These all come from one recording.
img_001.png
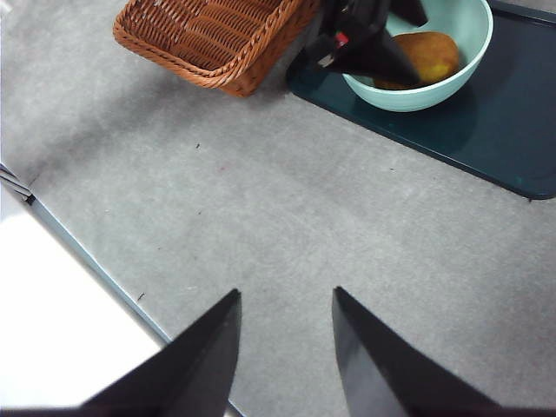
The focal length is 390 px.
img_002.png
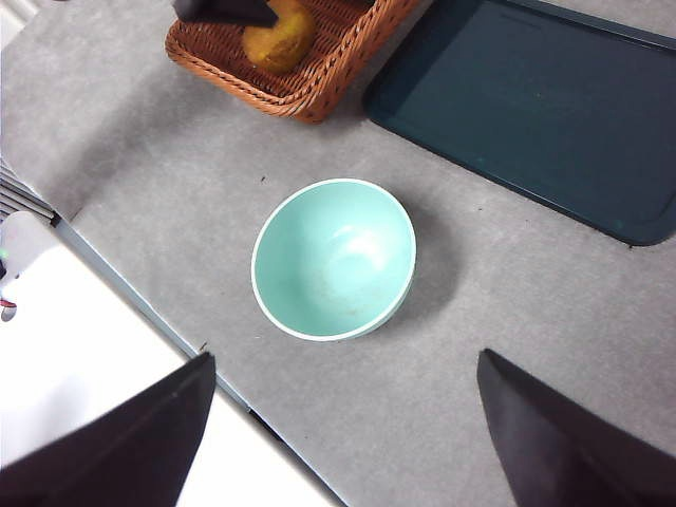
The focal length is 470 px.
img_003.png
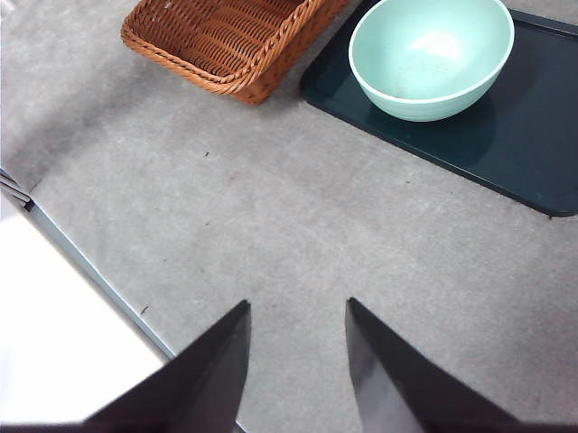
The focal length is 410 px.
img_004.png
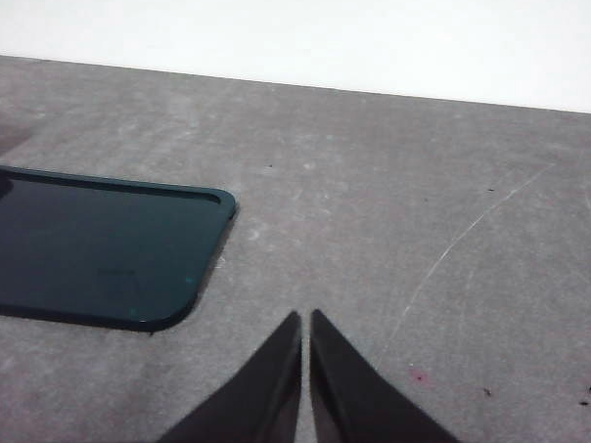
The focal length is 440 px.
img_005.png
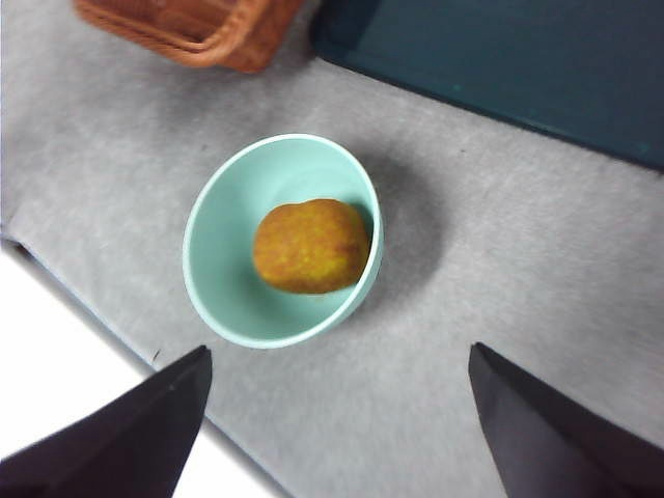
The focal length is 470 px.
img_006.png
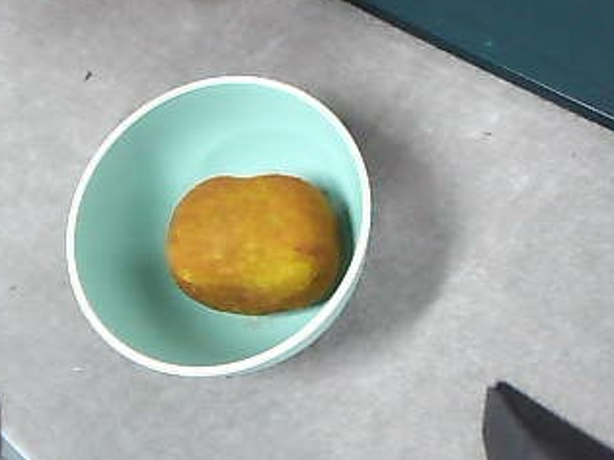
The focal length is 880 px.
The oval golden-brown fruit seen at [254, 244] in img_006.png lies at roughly 33.0 centimeters from the camera.
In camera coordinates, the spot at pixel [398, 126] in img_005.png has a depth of 30.6 centimeters.
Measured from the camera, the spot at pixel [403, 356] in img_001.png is 8.1 centimeters away.
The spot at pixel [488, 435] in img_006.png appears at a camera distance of 12.3 centimeters.
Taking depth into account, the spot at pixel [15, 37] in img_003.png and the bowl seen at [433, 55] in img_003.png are 59.7 centimeters apart.
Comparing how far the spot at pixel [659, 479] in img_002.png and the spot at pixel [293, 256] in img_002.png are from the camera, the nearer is the spot at pixel [659, 479] in img_002.png.
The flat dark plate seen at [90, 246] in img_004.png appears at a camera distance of 32.6 centimeters.
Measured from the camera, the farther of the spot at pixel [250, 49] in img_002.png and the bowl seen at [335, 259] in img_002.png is the spot at pixel [250, 49] in img_002.png.
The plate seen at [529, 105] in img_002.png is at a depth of 38.2 centimeters.
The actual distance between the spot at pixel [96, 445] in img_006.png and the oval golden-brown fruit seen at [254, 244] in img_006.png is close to 11.4 centimeters.
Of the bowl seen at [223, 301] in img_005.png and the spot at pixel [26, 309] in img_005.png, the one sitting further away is the spot at pixel [26, 309] in img_005.png.
